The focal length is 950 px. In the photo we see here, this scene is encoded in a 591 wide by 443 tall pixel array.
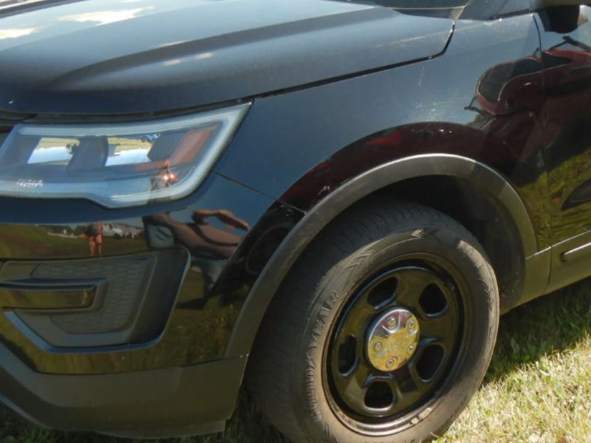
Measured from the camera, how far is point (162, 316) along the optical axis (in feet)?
7.90

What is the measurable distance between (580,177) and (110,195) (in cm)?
150

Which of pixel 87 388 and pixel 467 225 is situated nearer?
pixel 87 388

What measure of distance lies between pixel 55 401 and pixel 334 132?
0.97 m

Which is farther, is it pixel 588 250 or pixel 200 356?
pixel 588 250

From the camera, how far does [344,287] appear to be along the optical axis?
2587 millimetres

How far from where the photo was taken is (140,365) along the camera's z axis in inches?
96.5

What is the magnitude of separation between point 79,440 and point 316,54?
4.83 ft

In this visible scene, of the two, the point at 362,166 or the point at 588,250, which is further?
the point at 588,250

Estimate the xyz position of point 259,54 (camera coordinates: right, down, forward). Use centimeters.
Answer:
(-9, -45, 253)

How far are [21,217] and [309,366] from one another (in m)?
0.83

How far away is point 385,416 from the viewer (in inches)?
114

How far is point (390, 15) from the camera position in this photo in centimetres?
279

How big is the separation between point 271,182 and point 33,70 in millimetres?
698

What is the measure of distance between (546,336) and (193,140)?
1822 millimetres

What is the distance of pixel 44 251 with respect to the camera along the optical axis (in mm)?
2379

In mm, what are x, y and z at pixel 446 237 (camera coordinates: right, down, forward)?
(442, 48, 2745)

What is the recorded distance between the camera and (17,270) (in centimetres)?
242

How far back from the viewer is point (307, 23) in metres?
2.73

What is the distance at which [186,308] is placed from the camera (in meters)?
2.41

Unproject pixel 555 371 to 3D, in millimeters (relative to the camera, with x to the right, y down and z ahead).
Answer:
(933, 539, 3347)
